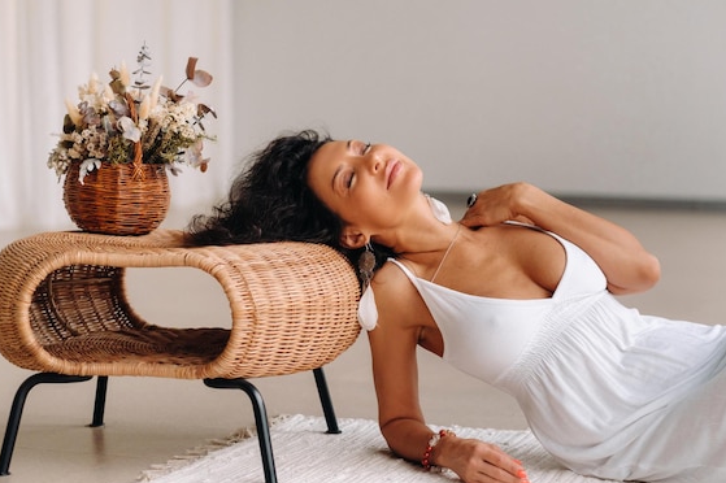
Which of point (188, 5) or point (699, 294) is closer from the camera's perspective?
point (699, 294)

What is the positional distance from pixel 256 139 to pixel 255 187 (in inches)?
306

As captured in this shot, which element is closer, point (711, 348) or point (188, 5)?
point (711, 348)

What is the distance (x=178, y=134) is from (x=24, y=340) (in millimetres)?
608

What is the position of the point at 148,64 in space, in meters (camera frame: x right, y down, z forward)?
(-0.52, -0.43, 2.90)

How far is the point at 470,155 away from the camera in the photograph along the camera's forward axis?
9723 mm

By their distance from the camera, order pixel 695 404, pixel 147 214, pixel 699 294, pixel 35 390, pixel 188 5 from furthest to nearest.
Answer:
pixel 188 5
pixel 699 294
pixel 35 390
pixel 147 214
pixel 695 404

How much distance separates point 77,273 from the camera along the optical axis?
2.86 m

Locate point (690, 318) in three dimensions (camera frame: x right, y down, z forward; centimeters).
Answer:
(120, 28, 446)

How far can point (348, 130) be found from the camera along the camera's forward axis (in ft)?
32.8

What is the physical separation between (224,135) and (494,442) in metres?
7.32

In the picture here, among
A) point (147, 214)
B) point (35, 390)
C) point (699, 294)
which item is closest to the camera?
point (147, 214)

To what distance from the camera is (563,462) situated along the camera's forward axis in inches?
95.1

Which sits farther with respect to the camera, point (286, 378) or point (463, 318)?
point (286, 378)

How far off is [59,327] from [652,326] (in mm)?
1323

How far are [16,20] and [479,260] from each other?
17.7ft

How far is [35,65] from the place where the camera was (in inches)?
286

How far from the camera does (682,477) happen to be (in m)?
2.27

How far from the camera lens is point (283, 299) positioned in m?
2.33

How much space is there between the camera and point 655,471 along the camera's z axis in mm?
2290

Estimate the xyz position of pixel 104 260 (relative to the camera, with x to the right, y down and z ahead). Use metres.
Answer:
(-0.50, 0.04, 2.34)

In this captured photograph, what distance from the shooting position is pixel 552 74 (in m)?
9.46

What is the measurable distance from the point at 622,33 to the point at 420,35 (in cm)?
160
